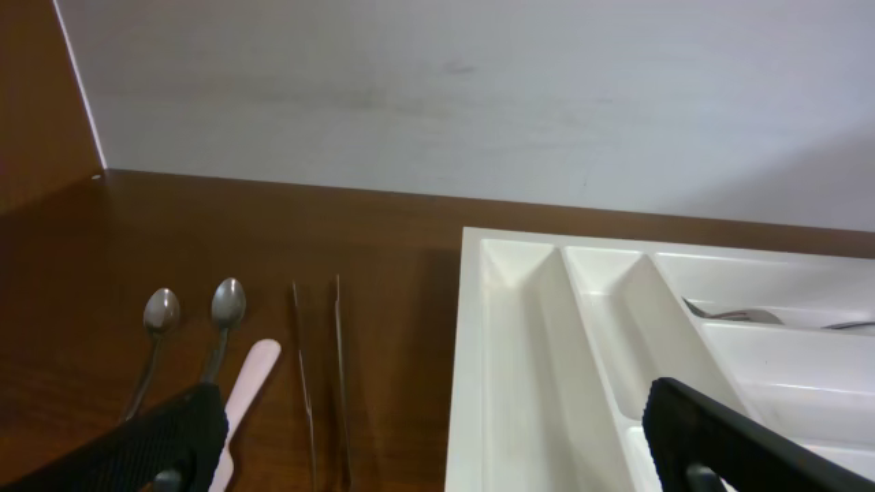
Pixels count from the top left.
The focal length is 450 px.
Which way, left or right, is the wrong direction to pan the camera to centre the metal spoon near (x=229, y=298)?
[1] right [2] left
1
If someone blew on the white plastic spoon near (x=263, y=356) from the side facing away from the middle of the photo, which way would it drift in the image, left or right?
[1] left [2] right
2
To bring the white plastic spoon near (x=263, y=356) to the middle of the view, should the viewport pan left or right?
[1] left [2] right
1
